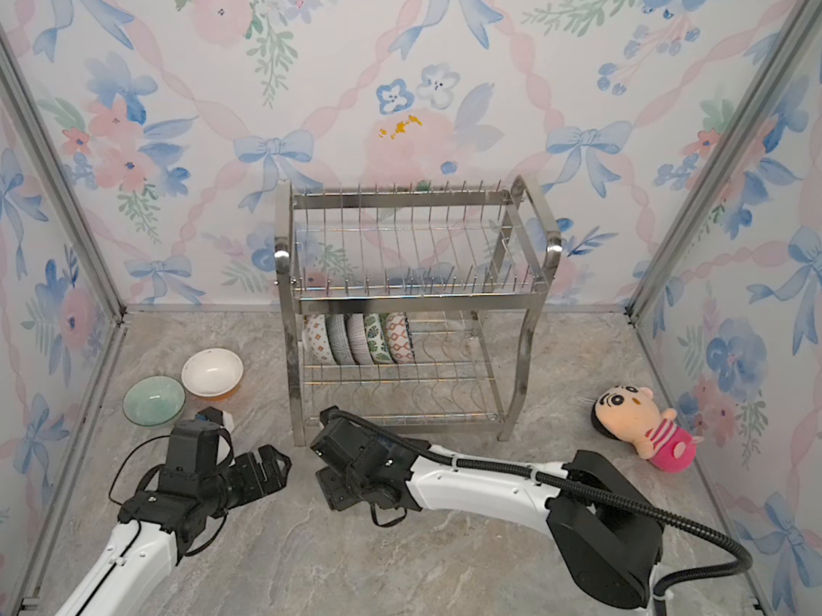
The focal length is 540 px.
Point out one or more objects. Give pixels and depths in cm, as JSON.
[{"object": "green white patterned bowl", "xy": [316, 329], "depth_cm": 102.2}, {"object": "green leaf pattern bowl", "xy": [376, 341], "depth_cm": 102.0}, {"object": "pale green bowl", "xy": [151, 401], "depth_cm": 104.0}]
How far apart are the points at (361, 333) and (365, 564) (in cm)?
40.7
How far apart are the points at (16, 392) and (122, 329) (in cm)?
34.7
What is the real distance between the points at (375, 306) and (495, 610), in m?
0.546
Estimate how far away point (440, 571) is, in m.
0.869
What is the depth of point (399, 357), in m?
1.043
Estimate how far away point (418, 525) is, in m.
0.917
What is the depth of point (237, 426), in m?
1.035
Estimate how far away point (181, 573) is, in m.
0.864
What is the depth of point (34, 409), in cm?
95.0
